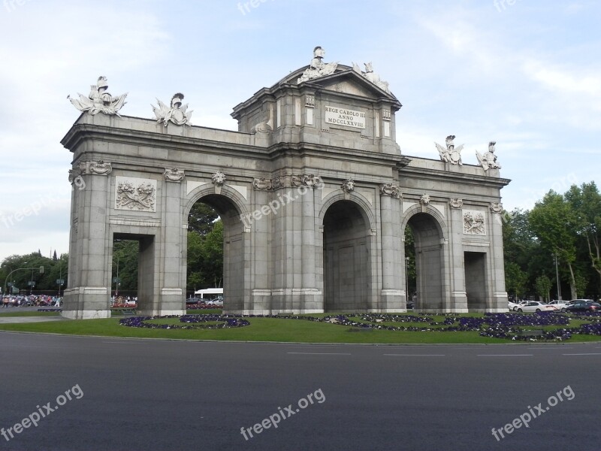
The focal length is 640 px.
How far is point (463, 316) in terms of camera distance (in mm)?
49938

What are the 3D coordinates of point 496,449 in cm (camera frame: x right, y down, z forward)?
(274, 312, 891)

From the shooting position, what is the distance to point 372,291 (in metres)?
53.5

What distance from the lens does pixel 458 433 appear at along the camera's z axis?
978cm

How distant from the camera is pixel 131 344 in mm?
27719

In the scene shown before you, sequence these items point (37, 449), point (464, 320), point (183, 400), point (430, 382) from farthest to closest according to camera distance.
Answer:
point (464, 320) → point (430, 382) → point (183, 400) → point (37, 449)

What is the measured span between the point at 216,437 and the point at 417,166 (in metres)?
53.7

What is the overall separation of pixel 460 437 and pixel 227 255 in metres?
45.7

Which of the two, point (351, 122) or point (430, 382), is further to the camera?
point (351, 122)

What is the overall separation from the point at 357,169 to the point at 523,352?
31.3 meters

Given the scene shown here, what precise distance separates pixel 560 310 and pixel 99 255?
52.6 m

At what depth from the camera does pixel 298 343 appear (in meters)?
30.2

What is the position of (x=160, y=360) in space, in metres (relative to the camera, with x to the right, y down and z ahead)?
(-4.40, 4.23, 20.08)

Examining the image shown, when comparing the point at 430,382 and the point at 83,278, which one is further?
the point at 83,278

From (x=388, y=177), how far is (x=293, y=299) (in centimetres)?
1401

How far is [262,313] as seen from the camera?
50.9 metres

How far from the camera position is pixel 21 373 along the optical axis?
1622cm

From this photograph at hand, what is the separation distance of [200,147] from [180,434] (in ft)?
139

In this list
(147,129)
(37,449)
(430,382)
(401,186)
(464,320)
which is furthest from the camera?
(401,186)

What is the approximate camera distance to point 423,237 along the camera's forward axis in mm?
64500

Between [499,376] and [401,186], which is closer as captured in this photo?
[499,376]

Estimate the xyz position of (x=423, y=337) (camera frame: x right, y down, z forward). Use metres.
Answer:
(6.16, 5.63, 32.06)

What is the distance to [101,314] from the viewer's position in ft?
149
